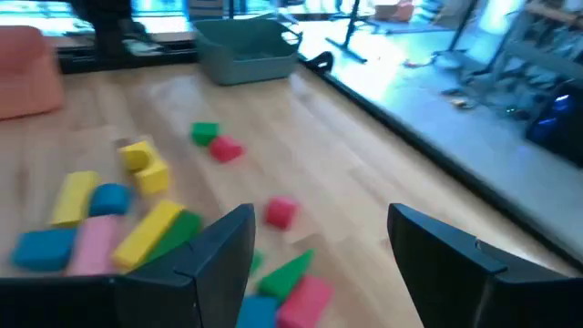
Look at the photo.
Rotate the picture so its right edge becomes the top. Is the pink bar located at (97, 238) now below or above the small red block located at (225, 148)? below
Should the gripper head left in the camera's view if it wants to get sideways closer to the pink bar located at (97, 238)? yes
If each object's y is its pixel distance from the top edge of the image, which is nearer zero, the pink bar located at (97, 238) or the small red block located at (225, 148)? the small red block
